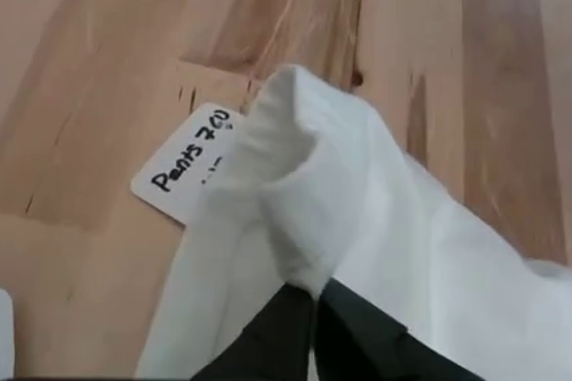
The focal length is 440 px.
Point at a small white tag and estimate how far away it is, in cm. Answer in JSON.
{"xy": [183, 167], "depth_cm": 16.6}
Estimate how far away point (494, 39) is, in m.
0.219
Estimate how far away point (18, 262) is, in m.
0.144
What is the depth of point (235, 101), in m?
0.182
